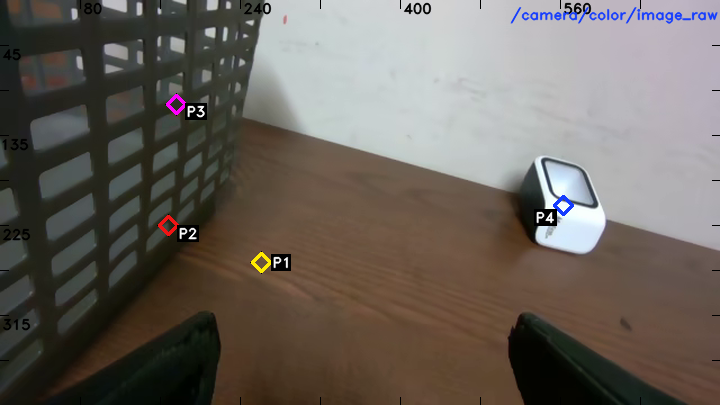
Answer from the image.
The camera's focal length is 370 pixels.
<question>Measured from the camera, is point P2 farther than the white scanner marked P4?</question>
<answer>No.</answer>
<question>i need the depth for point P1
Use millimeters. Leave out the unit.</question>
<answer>345</answer>
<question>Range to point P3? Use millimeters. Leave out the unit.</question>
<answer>220</answer>
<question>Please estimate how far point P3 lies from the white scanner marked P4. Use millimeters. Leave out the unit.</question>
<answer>459</answer>
